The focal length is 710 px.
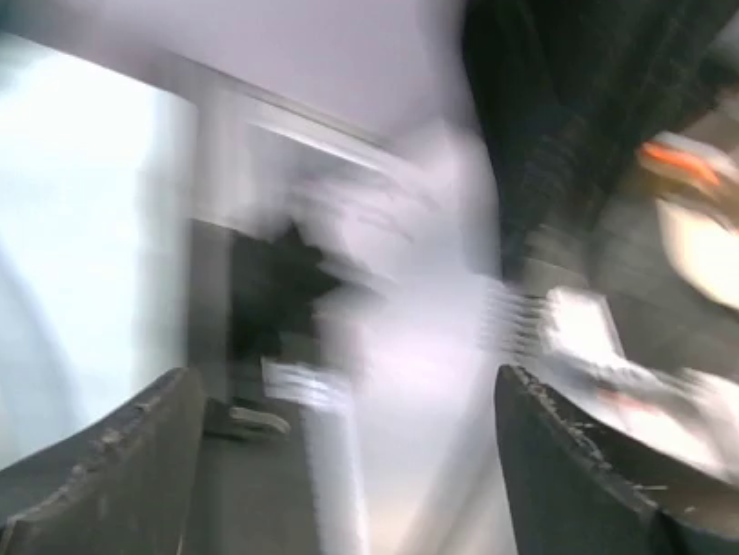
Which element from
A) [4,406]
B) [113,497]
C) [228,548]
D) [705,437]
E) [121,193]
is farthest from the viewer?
[705,437]

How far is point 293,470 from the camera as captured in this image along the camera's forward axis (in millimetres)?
560

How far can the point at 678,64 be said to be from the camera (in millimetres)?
159

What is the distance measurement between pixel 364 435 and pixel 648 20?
1.701 feet

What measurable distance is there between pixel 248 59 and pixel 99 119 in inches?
7.63

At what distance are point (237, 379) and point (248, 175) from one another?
237 millimetres

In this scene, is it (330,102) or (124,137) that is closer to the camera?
(124,137)

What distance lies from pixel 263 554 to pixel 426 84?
0.546 meters

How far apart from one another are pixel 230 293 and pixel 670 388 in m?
0.671

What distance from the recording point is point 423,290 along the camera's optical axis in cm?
78.3

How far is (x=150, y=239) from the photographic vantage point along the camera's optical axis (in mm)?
601

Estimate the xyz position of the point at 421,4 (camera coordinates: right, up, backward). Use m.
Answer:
(0.052, 0.277, -0.731)

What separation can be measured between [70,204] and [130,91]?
158 mm

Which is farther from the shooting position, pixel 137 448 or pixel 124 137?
pixel 124 137

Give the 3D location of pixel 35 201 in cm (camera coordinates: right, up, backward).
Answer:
(-26.1, 5.9, -54.9)

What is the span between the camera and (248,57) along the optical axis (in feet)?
2.490

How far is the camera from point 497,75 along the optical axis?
17.4 cm

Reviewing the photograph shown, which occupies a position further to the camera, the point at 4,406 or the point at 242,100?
the point at 242,100

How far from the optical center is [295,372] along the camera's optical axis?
61.2 centimetres

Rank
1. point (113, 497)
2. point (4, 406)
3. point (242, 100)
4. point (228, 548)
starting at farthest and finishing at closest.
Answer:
point (242, 100) > point (228, 548) > point (4, 406) > point (113, 497)

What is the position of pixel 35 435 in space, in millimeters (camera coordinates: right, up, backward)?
(-221, -105, -460)

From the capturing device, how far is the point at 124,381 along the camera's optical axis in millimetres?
520

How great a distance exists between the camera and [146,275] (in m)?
0.581
